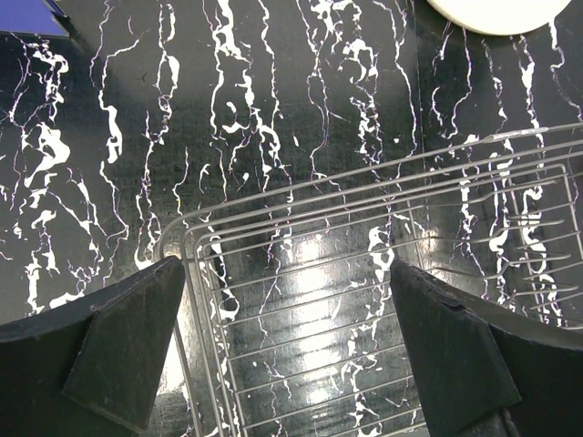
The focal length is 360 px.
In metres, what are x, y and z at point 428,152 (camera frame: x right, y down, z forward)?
(0.138, -0.071, 0.360)

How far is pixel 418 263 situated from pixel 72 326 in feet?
1.077

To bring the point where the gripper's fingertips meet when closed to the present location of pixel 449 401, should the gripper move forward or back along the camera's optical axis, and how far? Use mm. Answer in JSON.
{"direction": "back", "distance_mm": 52}

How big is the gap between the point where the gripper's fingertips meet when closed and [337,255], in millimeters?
200

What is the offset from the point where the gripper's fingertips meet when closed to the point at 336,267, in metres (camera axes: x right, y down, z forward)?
(0.044, 0.024, 0.194)

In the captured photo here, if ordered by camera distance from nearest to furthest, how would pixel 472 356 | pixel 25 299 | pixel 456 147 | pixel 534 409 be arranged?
pixel 534 409
pixel 472 356
pixel 25 299
pixel 456 147

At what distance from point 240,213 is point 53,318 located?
0.839ft

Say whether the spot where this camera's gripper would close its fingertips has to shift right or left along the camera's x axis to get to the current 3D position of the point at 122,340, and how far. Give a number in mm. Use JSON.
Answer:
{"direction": "left", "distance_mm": 44}

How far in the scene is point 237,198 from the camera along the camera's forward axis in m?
0.334

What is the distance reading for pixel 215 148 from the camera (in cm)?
33.3

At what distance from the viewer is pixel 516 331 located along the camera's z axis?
7.6 centimetres

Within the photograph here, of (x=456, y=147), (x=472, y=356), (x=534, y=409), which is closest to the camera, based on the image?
(x=534, y=409)

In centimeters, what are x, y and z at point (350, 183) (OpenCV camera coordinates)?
(5.6, -3.8, 34.9)

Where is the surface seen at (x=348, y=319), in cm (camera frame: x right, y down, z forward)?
(5.4, 9.4, 34.2)

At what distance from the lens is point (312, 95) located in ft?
1.142

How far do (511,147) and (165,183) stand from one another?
0.355 meters

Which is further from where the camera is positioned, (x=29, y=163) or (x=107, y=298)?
(x=29, y=163)

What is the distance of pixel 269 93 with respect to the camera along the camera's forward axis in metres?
0.343

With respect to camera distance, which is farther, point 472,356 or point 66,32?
point 66,32

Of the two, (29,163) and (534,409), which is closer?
(534,409)

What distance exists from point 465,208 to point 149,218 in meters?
0.311

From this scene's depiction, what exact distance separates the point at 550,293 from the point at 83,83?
508 mm

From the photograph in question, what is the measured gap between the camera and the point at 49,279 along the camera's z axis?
31.0 cm

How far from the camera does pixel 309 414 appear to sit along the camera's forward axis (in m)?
0.333

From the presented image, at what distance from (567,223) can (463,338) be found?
0.382 metres

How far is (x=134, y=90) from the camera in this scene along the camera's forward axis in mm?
327

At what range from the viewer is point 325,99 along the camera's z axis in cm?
34.9
